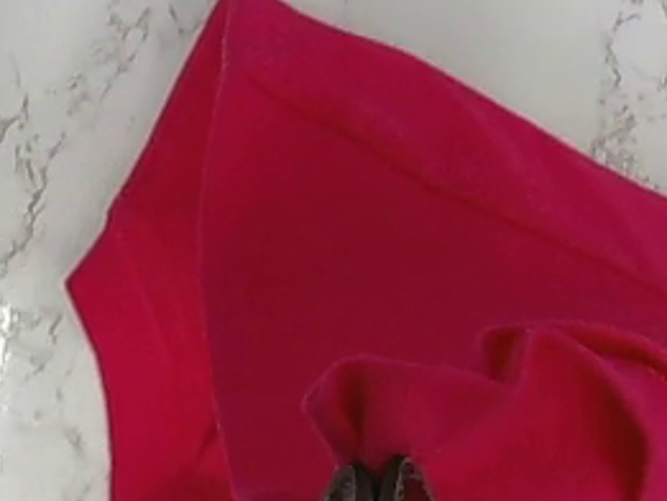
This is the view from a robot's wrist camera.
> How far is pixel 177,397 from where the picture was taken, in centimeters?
Approximately 28.3 cm
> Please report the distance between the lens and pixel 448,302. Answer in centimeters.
Approximately 29.5 cm
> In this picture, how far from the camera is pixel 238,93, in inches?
Approximately 11.2 in
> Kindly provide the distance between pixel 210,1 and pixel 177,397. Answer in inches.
Approximately 4.5 in
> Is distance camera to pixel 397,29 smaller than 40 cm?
Yes
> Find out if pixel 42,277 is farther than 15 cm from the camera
Yes
